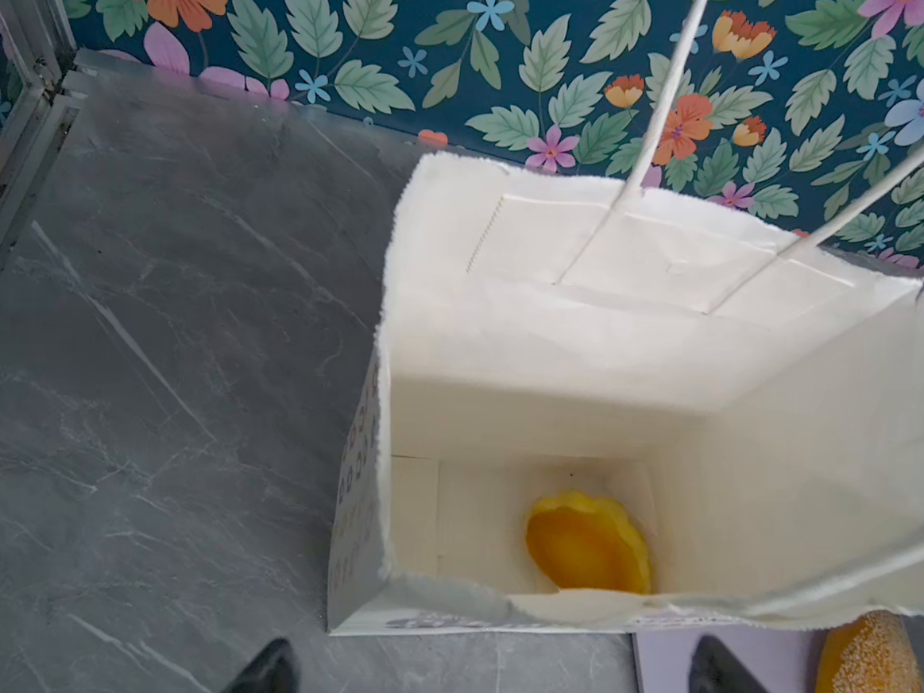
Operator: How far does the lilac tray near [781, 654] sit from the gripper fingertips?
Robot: 0.435 m.
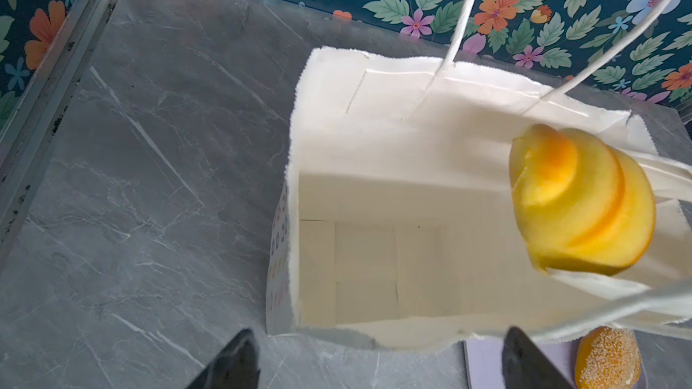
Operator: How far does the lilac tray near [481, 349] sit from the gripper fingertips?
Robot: 0.365 m.
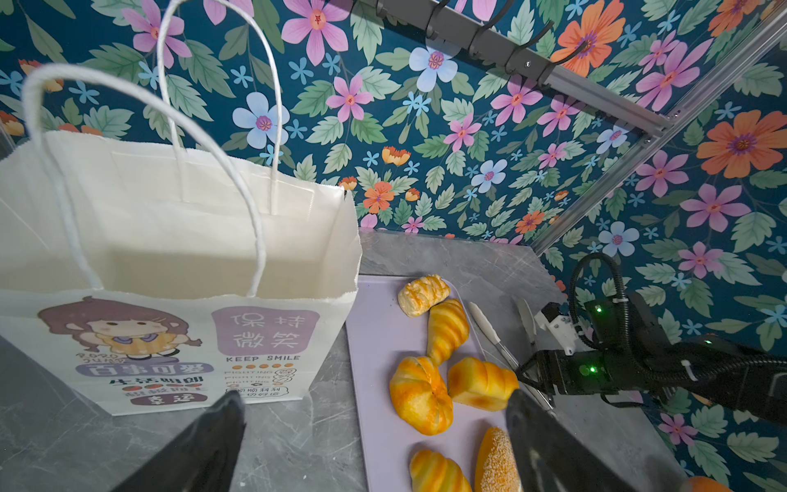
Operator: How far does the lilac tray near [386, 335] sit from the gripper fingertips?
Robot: 0.412 m.
